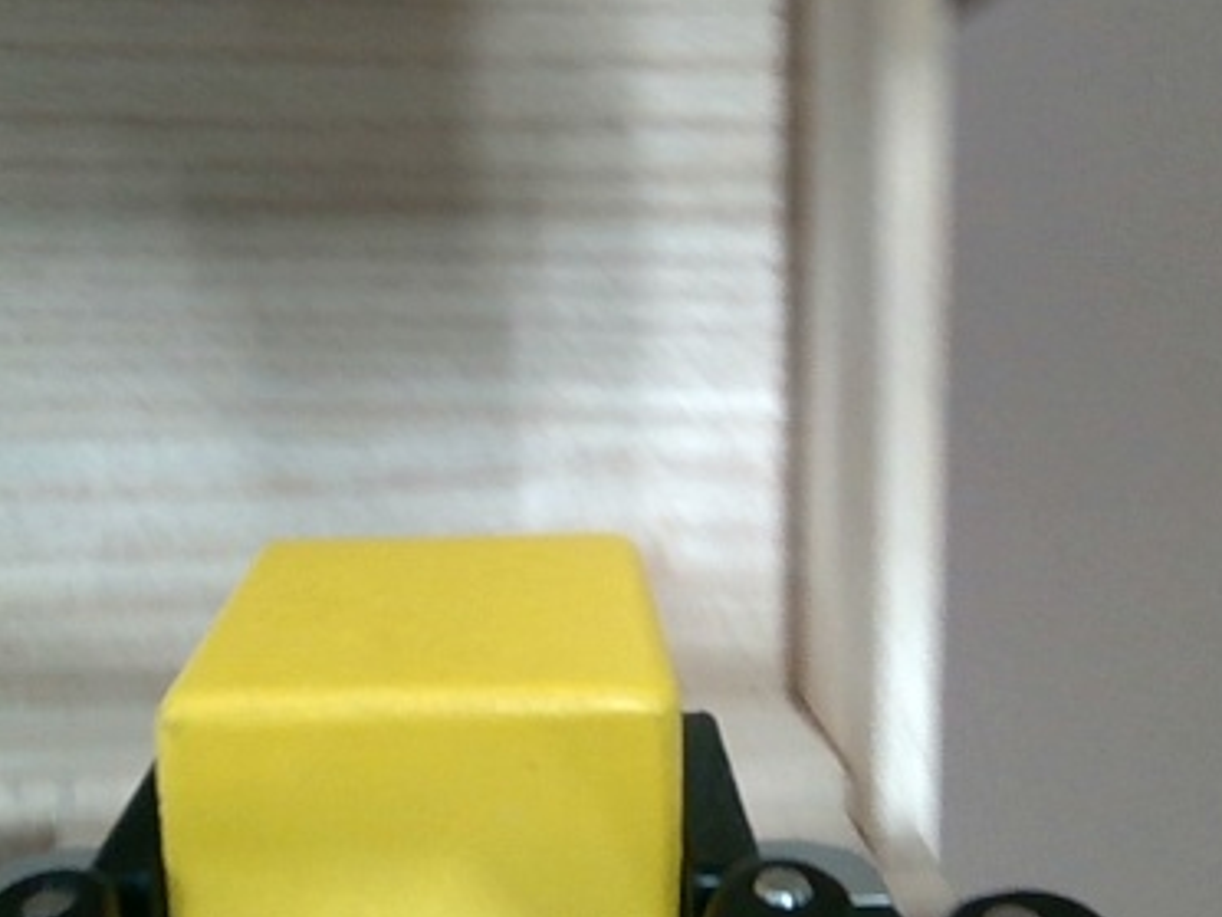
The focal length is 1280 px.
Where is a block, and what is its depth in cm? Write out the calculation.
Position in the image: (425, 734)
Opposite edges: (162, 815), (678, 815)
Apparent size = 678 − 162 = 516 px
Physical size ≈ 4.9 cm
Distance = focal length × physical size / apparent size = 1280 × 4.9 / 516 = 12.2 cm
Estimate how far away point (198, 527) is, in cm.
26.0
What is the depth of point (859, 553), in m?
0.207
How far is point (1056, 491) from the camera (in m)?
0.289
